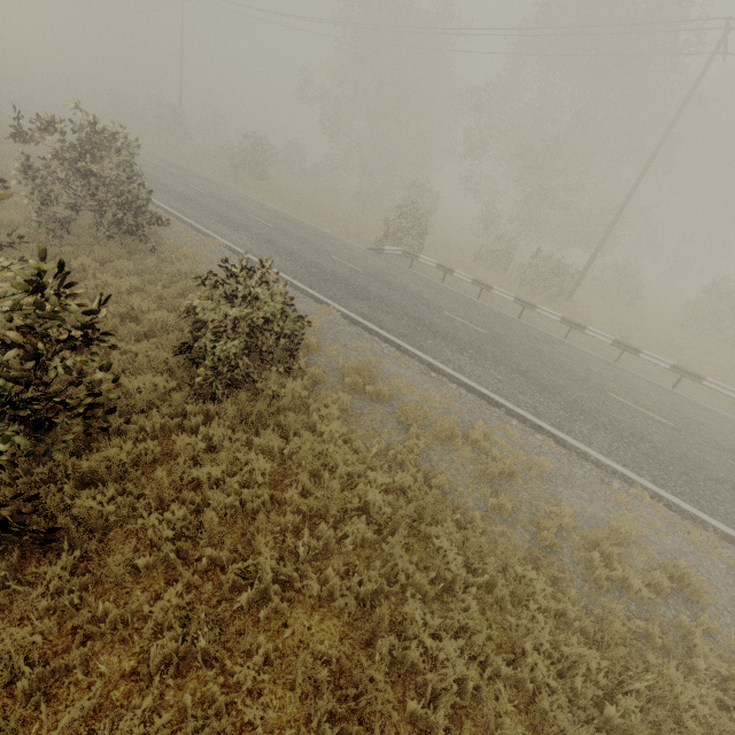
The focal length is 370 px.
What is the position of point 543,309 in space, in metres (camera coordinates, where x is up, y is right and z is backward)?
(2.39, 7.28, -15.17)

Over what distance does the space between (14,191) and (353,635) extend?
18376mm

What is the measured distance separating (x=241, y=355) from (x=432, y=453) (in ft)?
13.5

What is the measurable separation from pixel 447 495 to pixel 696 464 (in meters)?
6.94

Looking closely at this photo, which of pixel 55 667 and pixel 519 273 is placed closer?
pixel 55 667

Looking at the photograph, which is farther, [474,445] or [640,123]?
[640,123]

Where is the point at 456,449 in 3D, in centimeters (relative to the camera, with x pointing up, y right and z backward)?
(-168, 182, -752)

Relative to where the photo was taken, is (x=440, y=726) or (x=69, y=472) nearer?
(x=440, y=726)

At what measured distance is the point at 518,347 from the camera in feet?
40.8

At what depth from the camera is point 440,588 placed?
5.17 metres

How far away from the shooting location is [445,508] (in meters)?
5.74

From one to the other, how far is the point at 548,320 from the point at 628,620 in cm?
1393

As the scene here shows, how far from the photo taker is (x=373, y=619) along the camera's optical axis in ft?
13.7

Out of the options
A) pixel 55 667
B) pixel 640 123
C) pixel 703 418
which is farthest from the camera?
pixel 640 123

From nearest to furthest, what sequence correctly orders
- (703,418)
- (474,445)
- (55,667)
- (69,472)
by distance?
(55,667)
(69,472)
(474,445)
(703,418)

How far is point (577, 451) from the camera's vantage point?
27.6 ft

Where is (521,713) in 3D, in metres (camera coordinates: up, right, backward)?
(-3.93, 1.75, -4.17)

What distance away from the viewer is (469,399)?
9336mm

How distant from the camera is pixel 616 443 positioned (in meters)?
8.86

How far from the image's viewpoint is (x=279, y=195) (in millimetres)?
25953

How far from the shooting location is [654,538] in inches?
267
